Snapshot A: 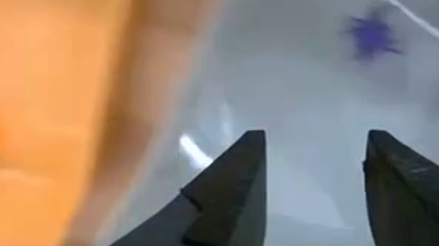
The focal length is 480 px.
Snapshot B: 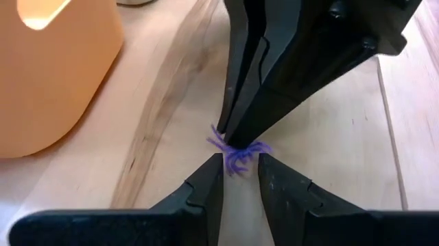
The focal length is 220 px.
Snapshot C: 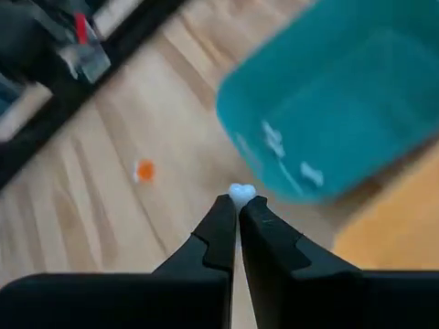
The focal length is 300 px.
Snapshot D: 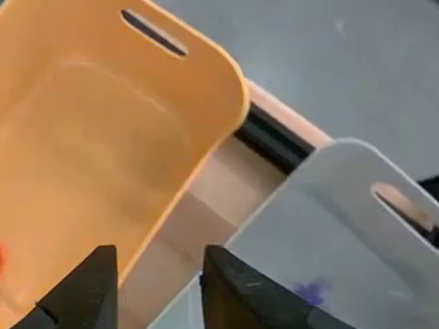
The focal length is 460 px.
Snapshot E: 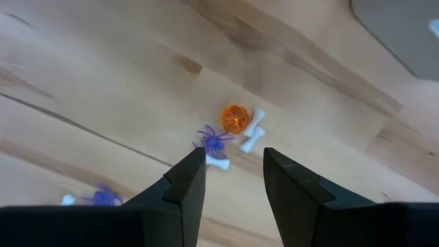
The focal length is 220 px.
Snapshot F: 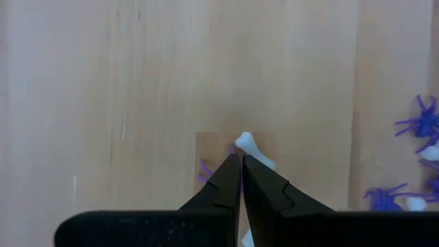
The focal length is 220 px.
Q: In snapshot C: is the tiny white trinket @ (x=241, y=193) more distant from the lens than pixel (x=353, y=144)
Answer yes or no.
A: no
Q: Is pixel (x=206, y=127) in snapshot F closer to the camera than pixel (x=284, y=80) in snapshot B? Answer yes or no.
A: no
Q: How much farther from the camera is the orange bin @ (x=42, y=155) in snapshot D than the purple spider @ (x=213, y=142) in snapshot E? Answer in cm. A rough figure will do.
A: 11 cm
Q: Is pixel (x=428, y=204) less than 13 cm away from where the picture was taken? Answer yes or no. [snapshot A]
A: yes
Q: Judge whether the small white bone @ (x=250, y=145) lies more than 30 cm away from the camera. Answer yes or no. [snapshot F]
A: no
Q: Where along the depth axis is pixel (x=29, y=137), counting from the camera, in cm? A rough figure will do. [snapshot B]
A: 10 cm
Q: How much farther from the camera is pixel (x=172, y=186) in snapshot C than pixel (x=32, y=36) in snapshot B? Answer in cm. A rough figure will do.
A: 28 cm
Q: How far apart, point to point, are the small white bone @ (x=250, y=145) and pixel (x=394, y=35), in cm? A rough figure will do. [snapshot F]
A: 10 cm
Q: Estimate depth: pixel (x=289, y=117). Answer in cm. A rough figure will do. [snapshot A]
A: 24 cm
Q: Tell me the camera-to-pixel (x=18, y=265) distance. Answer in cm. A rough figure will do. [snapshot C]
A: 46 cm
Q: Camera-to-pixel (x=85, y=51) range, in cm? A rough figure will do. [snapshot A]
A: 25 cm
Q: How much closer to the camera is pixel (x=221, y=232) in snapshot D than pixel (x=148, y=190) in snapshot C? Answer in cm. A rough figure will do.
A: 7 cm
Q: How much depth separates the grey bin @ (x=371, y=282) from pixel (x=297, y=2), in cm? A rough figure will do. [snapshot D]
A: 111 cm
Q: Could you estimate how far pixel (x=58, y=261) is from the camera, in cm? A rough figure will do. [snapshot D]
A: 28 cm
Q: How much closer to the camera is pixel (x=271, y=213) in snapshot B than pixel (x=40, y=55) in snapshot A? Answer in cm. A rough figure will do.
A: 16 cm
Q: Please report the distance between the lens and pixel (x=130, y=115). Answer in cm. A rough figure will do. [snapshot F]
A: 11 cm
